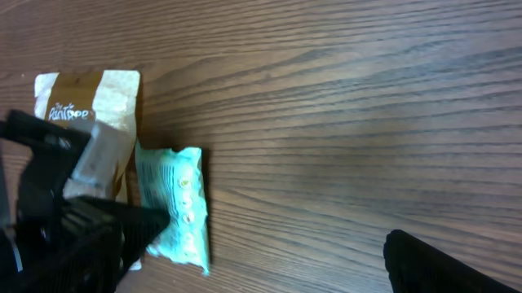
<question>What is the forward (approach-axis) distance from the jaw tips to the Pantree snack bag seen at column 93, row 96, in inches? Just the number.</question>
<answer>7.7</answer>
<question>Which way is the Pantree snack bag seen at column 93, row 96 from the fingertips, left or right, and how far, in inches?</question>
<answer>left: 6.8</answer>
